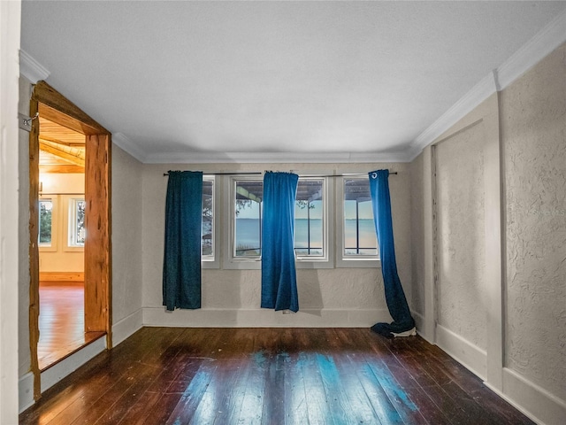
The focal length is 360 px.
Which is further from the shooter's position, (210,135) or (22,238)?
(210,135)

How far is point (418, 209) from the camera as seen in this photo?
14.7 ft

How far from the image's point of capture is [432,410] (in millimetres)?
2492

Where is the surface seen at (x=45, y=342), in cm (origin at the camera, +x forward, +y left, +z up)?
(350, 232, -127)

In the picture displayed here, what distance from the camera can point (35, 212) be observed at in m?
2.62

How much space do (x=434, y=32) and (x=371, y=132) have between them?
1.89 metres

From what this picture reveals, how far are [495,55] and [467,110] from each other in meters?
0.85

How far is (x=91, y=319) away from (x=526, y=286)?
394cm

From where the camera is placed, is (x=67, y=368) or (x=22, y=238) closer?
(x=22, y=238)

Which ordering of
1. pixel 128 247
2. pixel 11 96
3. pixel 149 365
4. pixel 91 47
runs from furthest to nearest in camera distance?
1. pixel 128 247
2. pixel 149 365
3. pixel 91 47
4. pixel 11 96

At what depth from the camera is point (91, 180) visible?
3795 mm

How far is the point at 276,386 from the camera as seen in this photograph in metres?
2.89

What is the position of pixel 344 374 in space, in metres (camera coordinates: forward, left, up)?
(3.15, -0.54, -1.42)

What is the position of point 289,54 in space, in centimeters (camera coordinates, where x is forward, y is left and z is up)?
(219, -4, 96)

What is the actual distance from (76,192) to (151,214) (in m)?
4.33

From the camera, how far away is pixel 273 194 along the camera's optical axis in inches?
185

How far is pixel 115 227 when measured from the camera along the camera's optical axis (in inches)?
159

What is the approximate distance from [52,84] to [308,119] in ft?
6.88

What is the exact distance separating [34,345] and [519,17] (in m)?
3.67

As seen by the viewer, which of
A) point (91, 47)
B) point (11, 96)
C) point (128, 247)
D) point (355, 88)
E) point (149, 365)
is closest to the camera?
point (11, 96)

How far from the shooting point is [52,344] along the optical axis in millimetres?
3398

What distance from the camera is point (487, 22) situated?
190cm

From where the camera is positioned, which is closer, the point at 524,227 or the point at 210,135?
the point at 524,227
